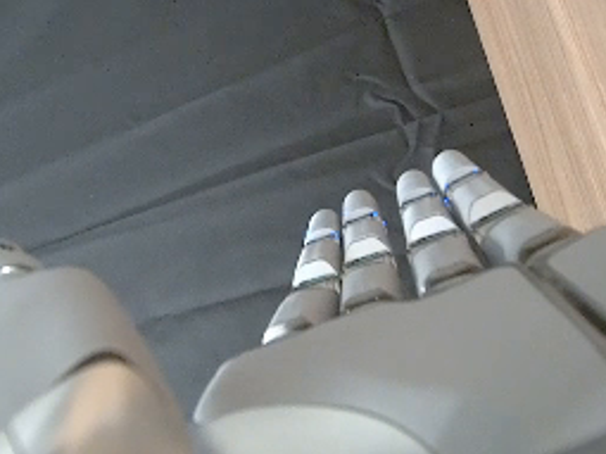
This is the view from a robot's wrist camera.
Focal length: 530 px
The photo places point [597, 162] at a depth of 33.2 cm.
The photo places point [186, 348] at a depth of 52.6 cm.
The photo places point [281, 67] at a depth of 54.4 cm.
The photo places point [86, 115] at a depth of 58.2 cm.
